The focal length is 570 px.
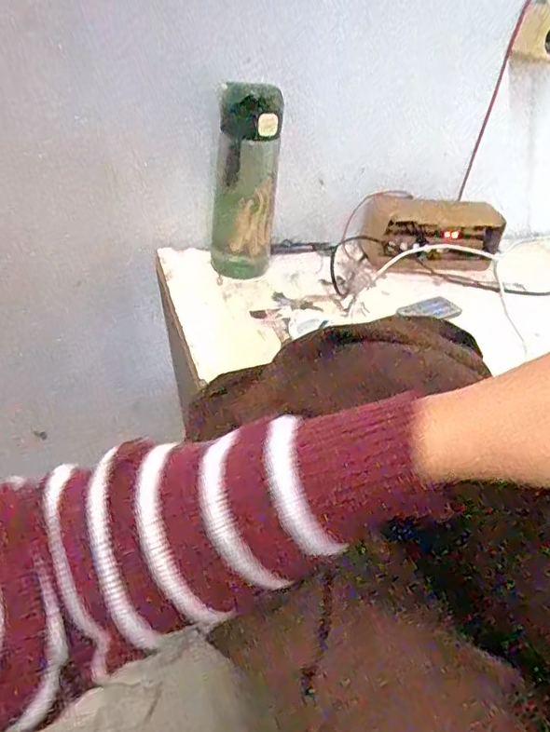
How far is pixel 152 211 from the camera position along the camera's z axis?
0.663 meters

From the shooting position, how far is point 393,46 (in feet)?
2.148

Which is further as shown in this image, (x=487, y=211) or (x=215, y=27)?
(x=487, y=211)

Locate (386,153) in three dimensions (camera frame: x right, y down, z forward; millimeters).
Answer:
(153, -292, 778)

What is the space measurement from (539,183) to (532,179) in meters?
0.016

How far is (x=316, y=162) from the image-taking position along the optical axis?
29.07 inches

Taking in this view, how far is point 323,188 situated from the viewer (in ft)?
2.560

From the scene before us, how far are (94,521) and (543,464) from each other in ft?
0.631

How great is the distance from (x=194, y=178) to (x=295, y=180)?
160 mm

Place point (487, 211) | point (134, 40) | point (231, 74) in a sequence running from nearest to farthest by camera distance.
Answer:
point (134, 40), point (231, 74), point (487, 211)

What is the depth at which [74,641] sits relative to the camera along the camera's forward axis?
276 mm

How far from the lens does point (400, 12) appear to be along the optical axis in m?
0.632

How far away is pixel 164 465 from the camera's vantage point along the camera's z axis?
0.264 meters

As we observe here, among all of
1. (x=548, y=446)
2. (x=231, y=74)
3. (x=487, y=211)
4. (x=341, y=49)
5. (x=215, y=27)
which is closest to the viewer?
(x=548, y=446)

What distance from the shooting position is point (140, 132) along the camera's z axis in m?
0.486

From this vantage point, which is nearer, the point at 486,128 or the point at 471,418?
the point at 471,418

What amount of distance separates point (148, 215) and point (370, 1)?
33.1 centimetres

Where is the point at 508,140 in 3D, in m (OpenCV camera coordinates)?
(0.335, -0.325, 0.814)

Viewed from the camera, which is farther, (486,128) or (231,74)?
(486,128)

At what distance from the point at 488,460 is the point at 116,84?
1.068 ft

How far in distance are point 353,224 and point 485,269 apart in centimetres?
19.6

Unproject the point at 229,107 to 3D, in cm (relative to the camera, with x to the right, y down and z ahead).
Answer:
(-4.6, -26.2, 57.4)

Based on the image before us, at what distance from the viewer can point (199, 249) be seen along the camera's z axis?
2.572 ft
